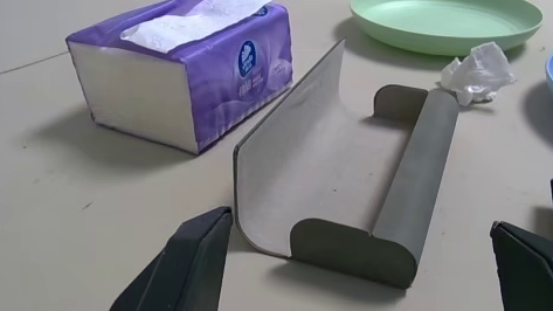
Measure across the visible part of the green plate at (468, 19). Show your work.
True span ≈ 19.4 cm
Endpoints: (357, 19), (541, 19)
Span in the image = 541 - 357 = 184 px
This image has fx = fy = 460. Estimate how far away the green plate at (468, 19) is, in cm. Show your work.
Depth = focal length × true span / span in the image = 460 × 19.4 / 184 = 48.5 cm
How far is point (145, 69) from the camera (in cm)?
27.1
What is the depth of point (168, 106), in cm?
28.0
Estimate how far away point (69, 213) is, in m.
0.25
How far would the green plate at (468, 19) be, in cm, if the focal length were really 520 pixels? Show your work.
Depth = focal length × true span / span in the image = 520 × 19.4 / 184 = 54.8 cm
